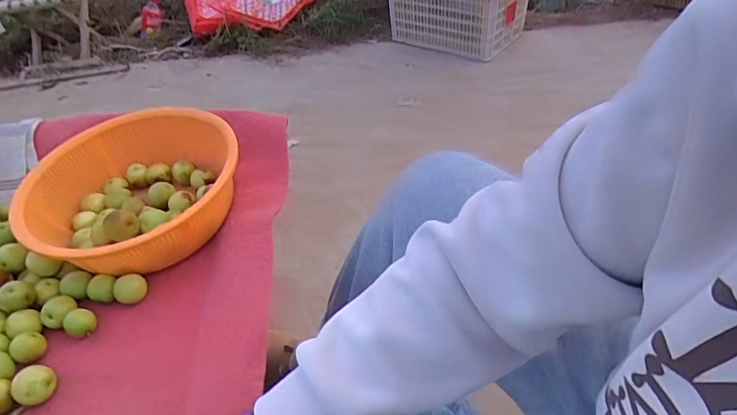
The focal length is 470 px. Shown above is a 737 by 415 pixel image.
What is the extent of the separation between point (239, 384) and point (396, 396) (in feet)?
0.601

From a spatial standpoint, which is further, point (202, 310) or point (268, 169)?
point (268, 169)

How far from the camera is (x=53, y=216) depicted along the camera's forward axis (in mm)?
591

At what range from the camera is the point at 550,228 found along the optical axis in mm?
279

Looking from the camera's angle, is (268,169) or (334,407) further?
(268,169)

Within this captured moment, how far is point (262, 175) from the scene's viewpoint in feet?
2.106

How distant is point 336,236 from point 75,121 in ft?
1.842

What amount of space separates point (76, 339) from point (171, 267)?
11.9 cm

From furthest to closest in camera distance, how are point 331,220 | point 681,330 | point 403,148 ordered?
point 403,148 > point 331,220 > point 681,330

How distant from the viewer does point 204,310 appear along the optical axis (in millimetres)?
505

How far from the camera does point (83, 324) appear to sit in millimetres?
508

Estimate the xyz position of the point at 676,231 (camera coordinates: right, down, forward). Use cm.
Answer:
(13.7, 1.1, 20.9)

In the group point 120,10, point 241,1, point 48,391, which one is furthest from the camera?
point 120,10

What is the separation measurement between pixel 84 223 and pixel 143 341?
199 millimetres

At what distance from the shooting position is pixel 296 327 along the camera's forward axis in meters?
0.929

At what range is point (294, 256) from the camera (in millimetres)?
1053

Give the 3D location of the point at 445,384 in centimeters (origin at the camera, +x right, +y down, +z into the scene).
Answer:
(5.6, 12.8, 34.0)

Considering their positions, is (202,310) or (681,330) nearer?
(681,330)

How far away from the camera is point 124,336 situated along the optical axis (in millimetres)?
510

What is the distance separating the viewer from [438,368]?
0.335m

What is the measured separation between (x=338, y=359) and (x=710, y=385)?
0.724ft

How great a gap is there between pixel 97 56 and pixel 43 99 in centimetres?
23.8

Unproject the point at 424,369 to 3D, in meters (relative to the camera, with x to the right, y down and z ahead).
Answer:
(0.040, 0.115, 0.333)
